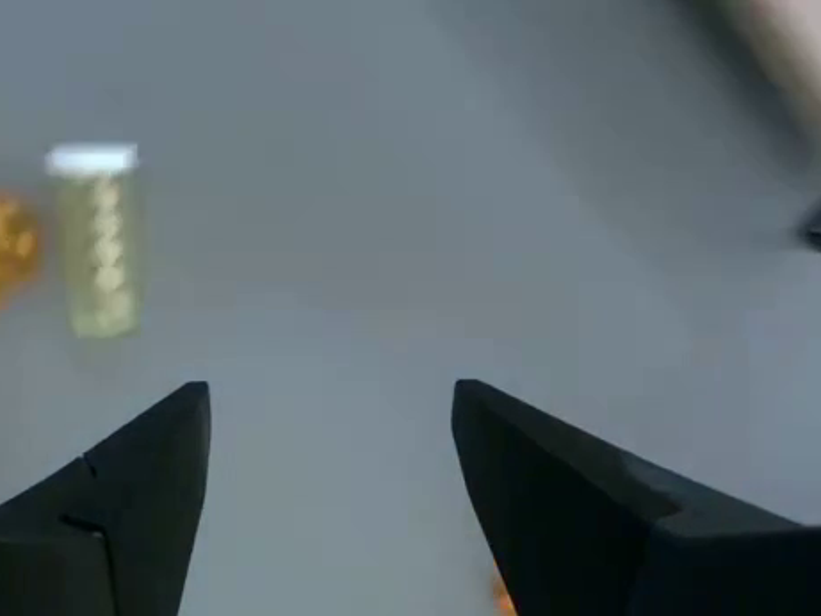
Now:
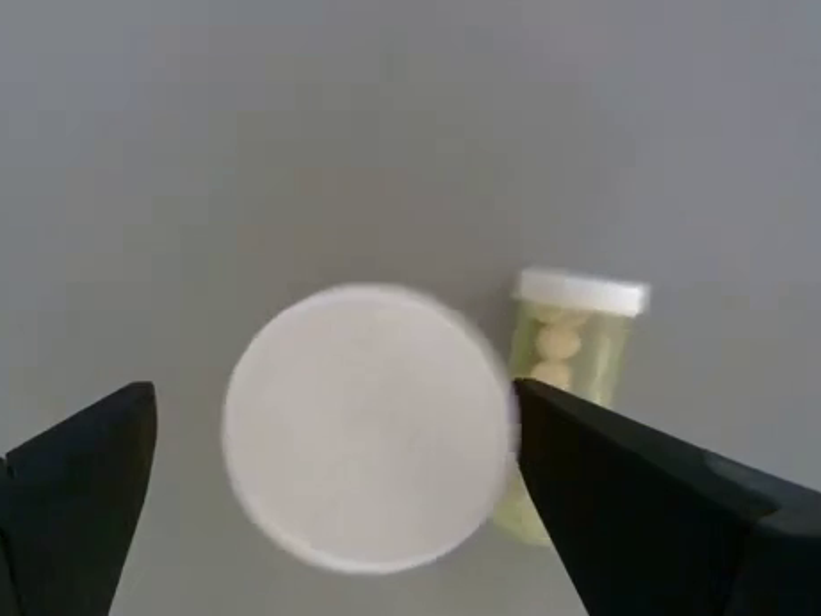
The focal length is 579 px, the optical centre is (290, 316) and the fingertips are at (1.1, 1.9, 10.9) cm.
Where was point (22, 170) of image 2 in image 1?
out of view
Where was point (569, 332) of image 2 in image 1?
[106, 188]
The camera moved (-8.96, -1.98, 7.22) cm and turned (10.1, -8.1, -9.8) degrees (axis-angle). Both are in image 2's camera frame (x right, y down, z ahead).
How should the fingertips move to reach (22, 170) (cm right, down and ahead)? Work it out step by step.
Same point in image 1: out of view, so can't triangulate
Depth by eye ≈ 15.7 cm
Right of the camera = (x - centre x) · depth / focal length = (22 - 290) · 15.7 / 579 = -7.3 cm
Down from the camera = (y - centre y) · depth / focal length = (170 - 316) · 15.7 / 579 = -4.0 cm
From the fingertips = (right, down, depth) - fingertips = (-7.3, -4.0, 15.7) - (1.1, 1.9, 10.9) = (-8.4, -5.9, 4.8) cm
Would the fingertips close on that exact spot? no
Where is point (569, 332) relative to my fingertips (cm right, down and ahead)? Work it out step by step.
Same point in image 1: (106, 188)
Lens distortion: small
Without the rotation = (106, 188) rotated by (-10.1, 8.1, 9.8) degrees = (211, 273)
Disparity in x = 211 - 569 = -358 px
Pixels from centre = 211 - 290 = -79 px
Depth = (focal length · move right - pixels from centre · move ahead) / disparity = (579 · (-8.96) - (-79) · 7.22) / (-358) = (-5187.84 - (-570.38)) / (-358) = -4617.46 / (-358) = 12.9 cm
Right of the camera = (x - centre x) · depth / focal length = (569 - 290) · 12.9 / 579 = 6.2 cm
Down from the camera = (y - centre y) · depth / focal length = (332 - 316) · 12.9 / 579 = 0.4 cm
From the fingertips = (right, down, depth) - fingertips = (6.2, 0.4, 12.9) - (1.1, 1.9, 10.9) = (5.1, -1.5, 2.0) cm
Would the fingertips close on that exact spot? no
